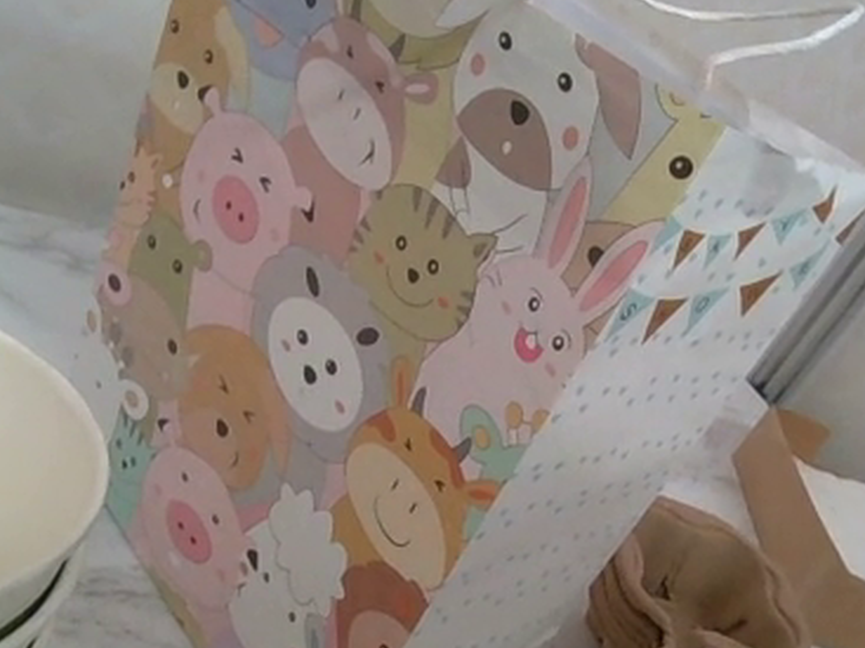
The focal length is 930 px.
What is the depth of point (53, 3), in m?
0.501
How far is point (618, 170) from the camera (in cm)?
21.5
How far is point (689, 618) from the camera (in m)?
0.489
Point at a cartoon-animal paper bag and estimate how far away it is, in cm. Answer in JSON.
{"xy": [444, 269], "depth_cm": 25.9}
